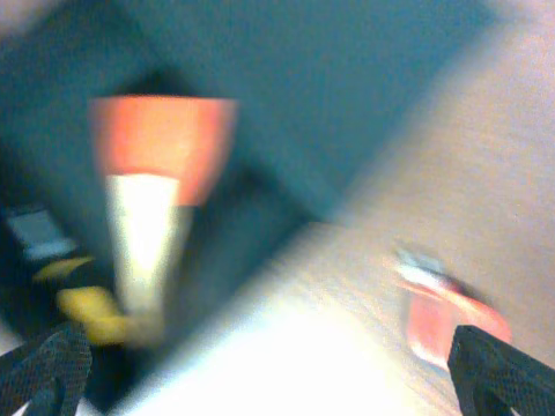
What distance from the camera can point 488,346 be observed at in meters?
0.081

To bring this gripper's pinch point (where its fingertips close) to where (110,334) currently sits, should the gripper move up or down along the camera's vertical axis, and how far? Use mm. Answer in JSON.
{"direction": "down", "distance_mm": 58}

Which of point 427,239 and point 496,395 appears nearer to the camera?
point 496,395

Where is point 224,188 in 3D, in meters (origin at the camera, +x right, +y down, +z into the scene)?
(-0.041, -0.015, 0.294)

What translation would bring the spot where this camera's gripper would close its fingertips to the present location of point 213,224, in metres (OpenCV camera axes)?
(-0.048, -0.021, 0.201)

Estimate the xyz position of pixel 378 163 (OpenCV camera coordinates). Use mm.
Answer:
(86, -38, 320)

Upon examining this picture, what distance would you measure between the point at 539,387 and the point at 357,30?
0.931 ft

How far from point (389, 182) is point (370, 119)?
0.188ft

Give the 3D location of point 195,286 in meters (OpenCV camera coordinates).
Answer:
(-0.065, 0.062, 0.297)

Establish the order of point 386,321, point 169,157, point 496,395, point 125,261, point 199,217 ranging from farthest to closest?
1. point 386,321
2. point 199,217
3. point 125,261
4. point 169,157
5. point 496,395

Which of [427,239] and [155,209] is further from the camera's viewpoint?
[427,239]

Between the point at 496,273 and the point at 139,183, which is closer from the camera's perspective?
the point at 139,183

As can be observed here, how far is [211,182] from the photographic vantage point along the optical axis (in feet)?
0.958

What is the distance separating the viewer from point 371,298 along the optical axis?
0.327m

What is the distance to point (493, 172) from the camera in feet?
1.116

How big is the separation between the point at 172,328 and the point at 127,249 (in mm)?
81

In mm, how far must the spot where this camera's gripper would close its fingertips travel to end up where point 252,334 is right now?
228

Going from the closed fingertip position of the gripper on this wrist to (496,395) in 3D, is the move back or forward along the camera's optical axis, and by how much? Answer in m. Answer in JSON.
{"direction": "back", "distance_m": 0.017}

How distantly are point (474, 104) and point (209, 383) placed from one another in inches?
12.99

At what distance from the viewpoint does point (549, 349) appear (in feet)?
1.196

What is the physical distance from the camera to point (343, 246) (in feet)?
1.048

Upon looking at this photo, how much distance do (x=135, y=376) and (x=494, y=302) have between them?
12.38 inches

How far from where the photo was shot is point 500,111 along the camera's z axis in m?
0.338

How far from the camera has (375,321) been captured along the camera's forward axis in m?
0.329

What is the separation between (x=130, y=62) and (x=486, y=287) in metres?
0.358

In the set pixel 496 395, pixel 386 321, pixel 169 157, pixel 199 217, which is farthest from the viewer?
pixel 386 321

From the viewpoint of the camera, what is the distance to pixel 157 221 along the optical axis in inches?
10.34
